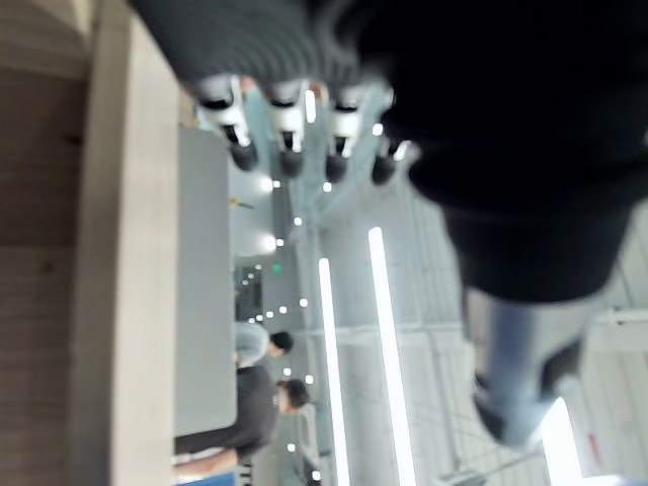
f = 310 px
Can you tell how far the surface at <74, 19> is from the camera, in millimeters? It's about 131 millimeters away.
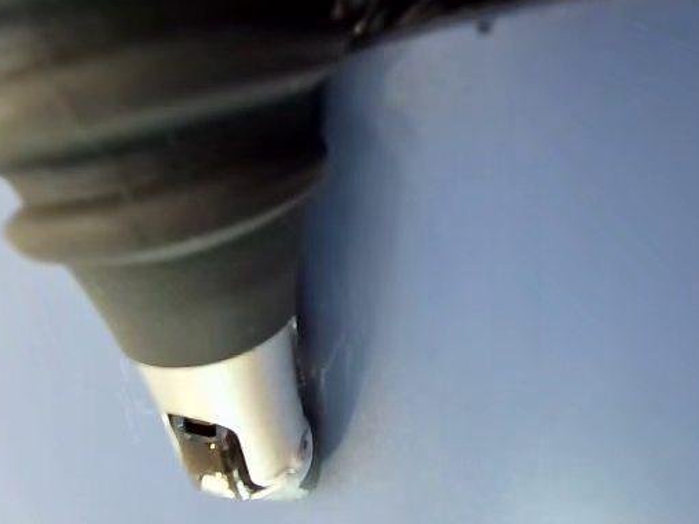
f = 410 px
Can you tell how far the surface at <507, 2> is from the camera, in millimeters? It's about 65 millimeters away.
